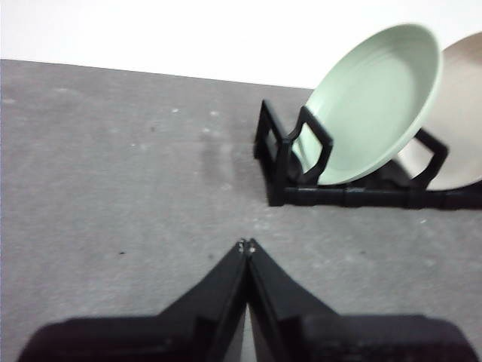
> Give the depth of the plate @ (372,102) relative to the camera. Use cm. Digits only.
40.0
> Give the depth of the rack @ (387,186) relative to the camera. Use cm. Digits only.
41.4
> What's the planar correction from the current tool axis to the plate @ (372,102), in cm?
right by 14.7, up by 1.8
